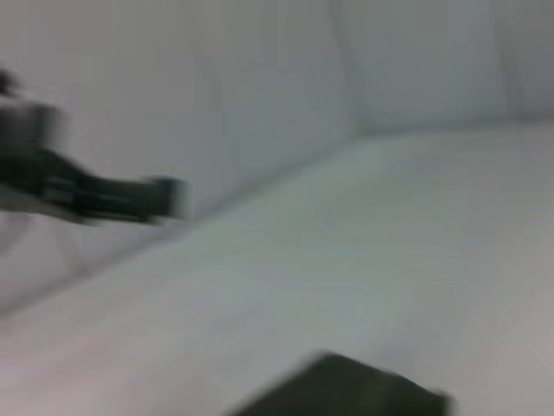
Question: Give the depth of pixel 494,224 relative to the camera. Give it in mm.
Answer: 550 mm

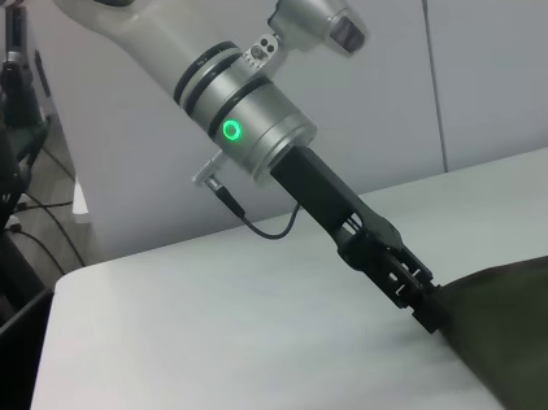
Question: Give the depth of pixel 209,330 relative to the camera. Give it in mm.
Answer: 622 mm

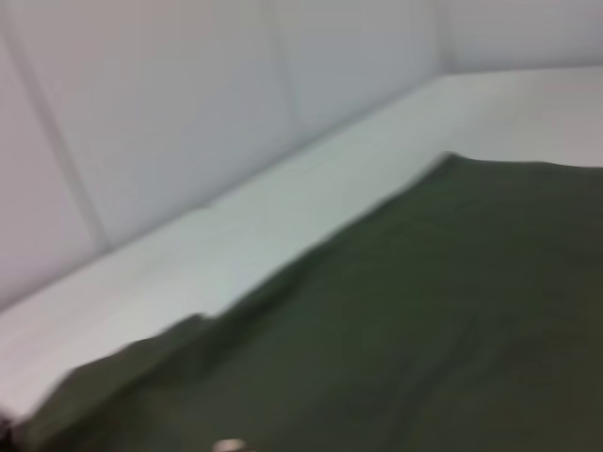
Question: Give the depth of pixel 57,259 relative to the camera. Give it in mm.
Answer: 784 mm

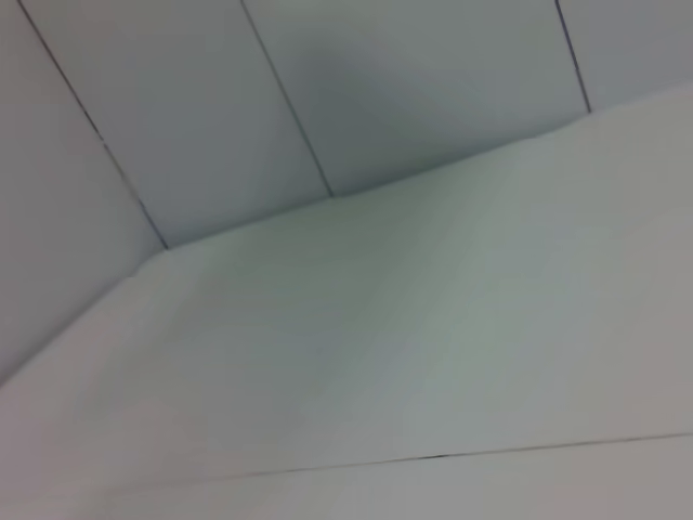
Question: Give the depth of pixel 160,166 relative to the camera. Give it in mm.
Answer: 1094 mm

